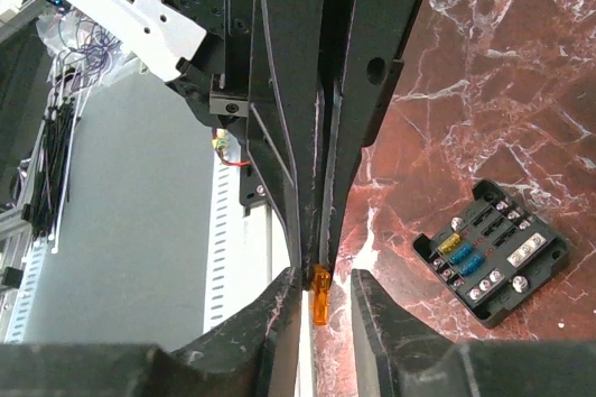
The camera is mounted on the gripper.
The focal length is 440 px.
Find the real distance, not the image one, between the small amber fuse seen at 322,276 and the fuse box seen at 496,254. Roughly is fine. Best guess: 9 in.
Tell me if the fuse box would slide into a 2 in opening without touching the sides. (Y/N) N
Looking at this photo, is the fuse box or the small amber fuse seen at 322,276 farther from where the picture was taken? The fuse box lies farther out.
